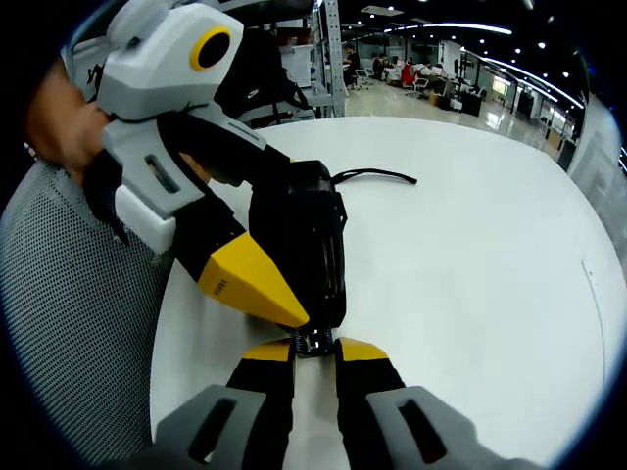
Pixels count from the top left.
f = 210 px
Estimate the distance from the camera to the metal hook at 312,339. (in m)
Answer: 0.113 metres
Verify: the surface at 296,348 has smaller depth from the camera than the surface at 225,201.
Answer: yes
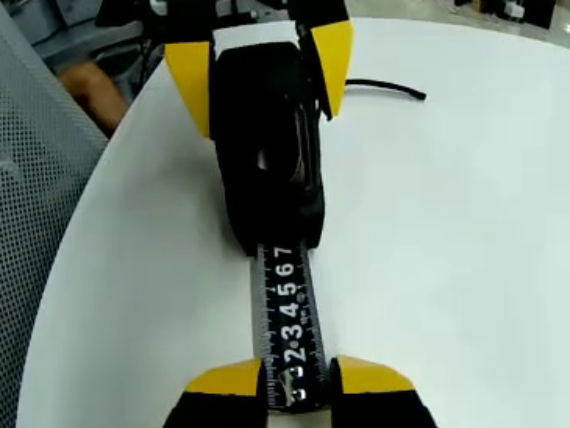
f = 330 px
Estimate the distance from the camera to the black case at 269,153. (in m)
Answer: 0.130 metres
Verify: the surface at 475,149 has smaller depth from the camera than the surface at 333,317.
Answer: no
